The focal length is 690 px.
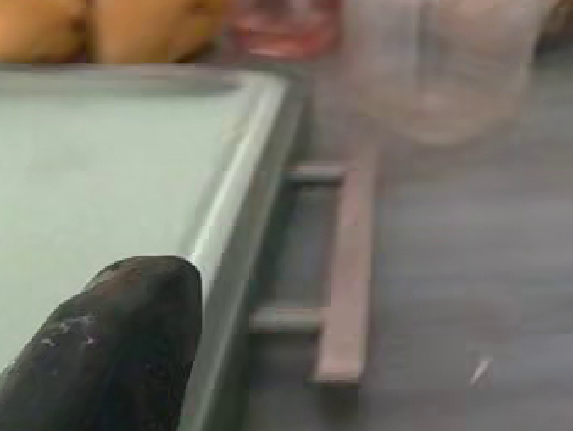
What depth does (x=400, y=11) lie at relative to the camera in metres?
0.288

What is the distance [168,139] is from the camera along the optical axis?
0.913 feet

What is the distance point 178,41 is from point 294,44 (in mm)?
71

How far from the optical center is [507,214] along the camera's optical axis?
25.7 centimetres

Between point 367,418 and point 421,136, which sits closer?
point 367,418

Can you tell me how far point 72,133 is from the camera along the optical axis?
287mm

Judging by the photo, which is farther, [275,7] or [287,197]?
[275,7]

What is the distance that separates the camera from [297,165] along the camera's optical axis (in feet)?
0.884

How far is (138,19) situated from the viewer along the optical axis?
371 millimetres

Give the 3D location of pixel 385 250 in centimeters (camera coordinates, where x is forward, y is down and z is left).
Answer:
(23.9, 1.2, -3.5)

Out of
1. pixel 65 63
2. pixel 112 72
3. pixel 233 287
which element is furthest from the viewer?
pixel 65 63

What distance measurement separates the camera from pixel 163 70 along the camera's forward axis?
1.098 ft

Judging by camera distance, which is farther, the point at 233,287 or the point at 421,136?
the point at 421,136

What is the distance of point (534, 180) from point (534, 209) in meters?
0.025

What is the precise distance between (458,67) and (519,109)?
0.062 metres

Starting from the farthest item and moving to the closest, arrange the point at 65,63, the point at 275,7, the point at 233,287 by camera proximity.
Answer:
the point at 275,7 → the point at 65,63 → the point at 233,287

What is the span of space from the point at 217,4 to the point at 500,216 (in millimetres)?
245

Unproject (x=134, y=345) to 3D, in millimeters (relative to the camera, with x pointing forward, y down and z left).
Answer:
(75, 14, 16)

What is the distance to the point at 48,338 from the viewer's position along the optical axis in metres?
0.073

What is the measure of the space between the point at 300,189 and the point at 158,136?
0.062 m

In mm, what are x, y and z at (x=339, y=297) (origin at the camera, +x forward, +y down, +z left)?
(192, 23, -15)

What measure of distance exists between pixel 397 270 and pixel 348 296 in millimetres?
41

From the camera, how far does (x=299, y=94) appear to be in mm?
319
